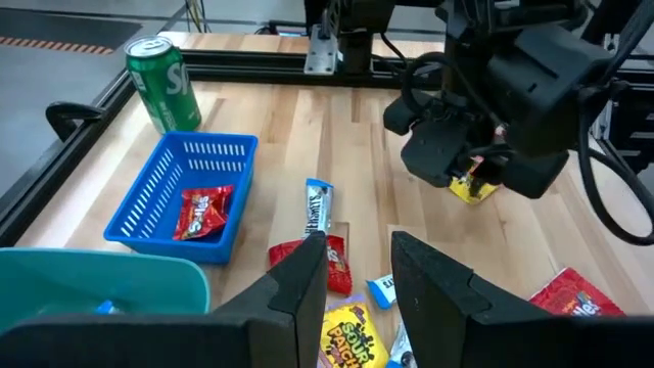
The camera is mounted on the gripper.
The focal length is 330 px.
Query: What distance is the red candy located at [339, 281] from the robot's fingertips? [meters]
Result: 0.22 meters
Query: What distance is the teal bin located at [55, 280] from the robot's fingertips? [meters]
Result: 0.31 meters
